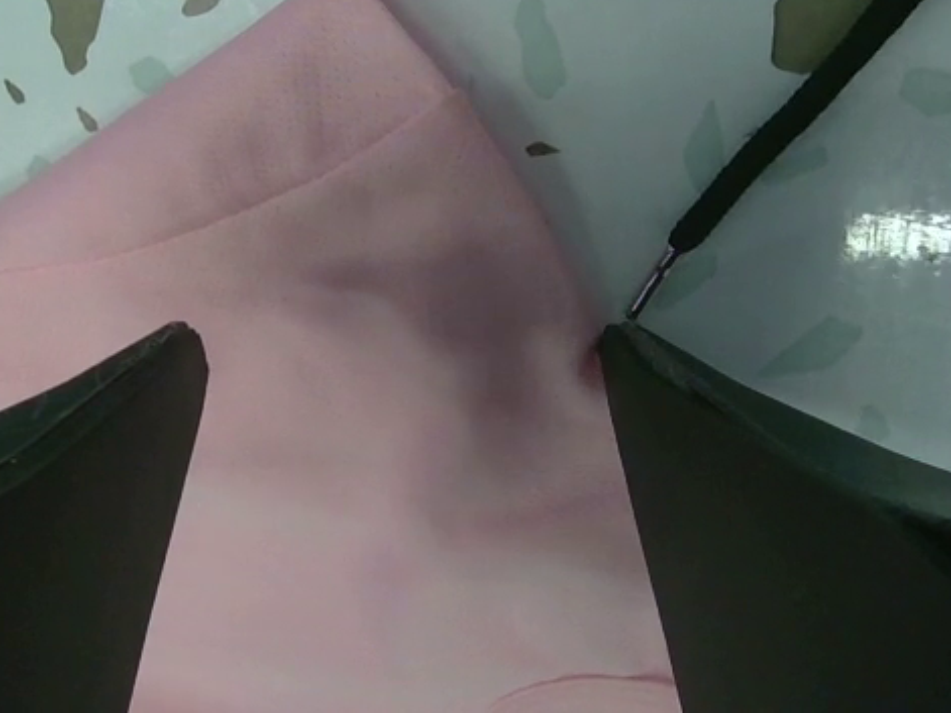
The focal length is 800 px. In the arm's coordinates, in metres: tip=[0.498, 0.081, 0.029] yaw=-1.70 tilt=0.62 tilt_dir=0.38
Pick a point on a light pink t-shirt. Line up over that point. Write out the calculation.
Light pink t-shirt: at (406, 540)
Spot straight below the gripper: (425, 303)
Offset right in the picture ≈ -0.005 m
Offset up in the picture ≈ -0.064 m
Picture right, in the arm's axes = (cos(yaw), sin(yaw)) = (cos(-1.70), sin(-1.70)) = (-0.129, -0.992)
Picture up, in the arm's axes = (-sin(yaw), cos(yaw)) = (0.992, -0.129)
Move = offset right · picture right + offset up · picture up = -0.005 · (-0.129, -0.992) + (-0.064) · (0.992, -0.129) = (-0.063, 0.013) m
Target = tip + move = (0.498, 0.081) + (-0.063, 0.013) = (0.435, 0.094) m
Length of the move = √((-0.063)² + 0.013²) = 0.064 m
Lined up before moving (within 0.02 m)? 0.064 ≥ 0.02, so no
